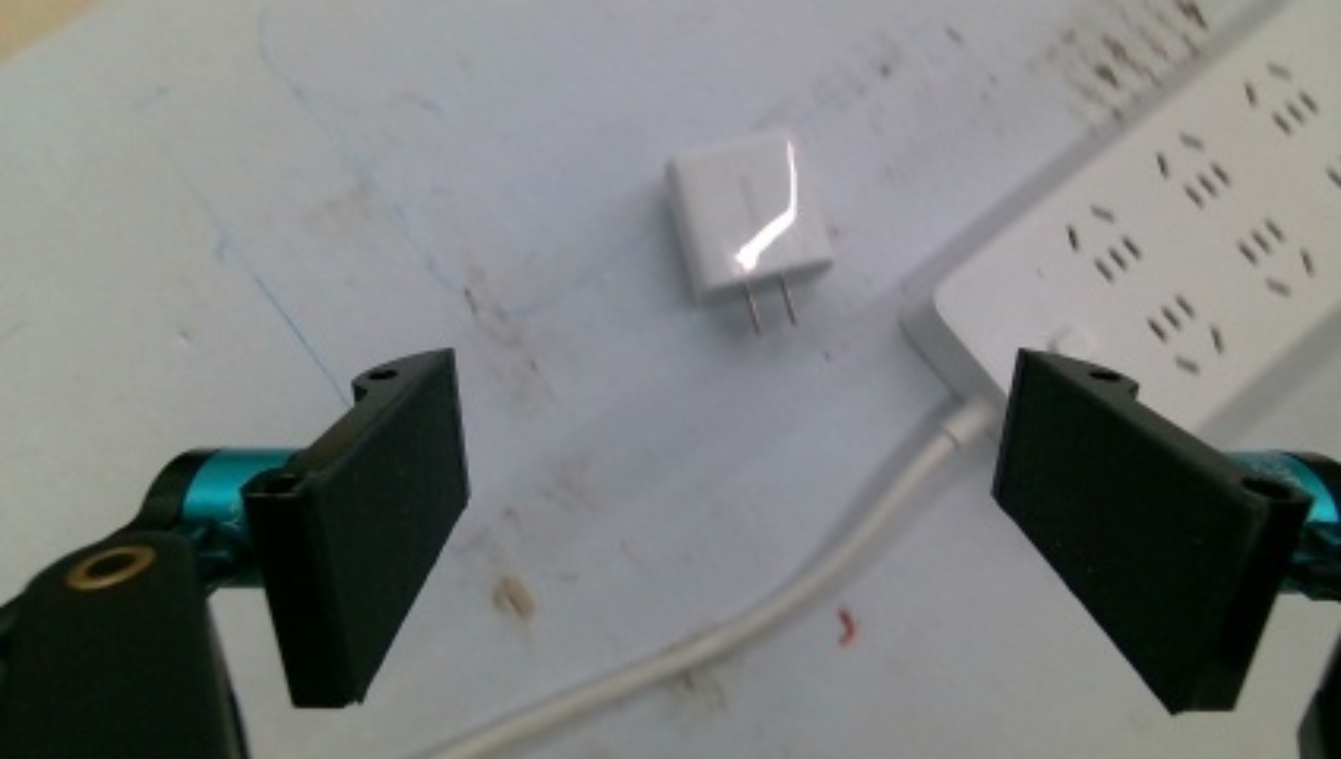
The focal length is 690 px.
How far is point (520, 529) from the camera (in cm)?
23.6
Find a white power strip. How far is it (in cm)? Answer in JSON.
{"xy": [1155, 273], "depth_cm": 22.3}
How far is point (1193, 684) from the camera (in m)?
0.07
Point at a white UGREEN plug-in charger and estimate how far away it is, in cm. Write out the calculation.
Pixel: (741, 194)
Edge pixels: (683, 250), (821, 215)
Size in the image = sqrt((821 - 683)^2 + (250 - 215)^2) = 142 px
Actual size ≈ 4.7 cm
Depth = focal length * actual size / size in the image = 690 * 4.7 / 142 = 22.8 cm
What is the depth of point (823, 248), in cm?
22.5
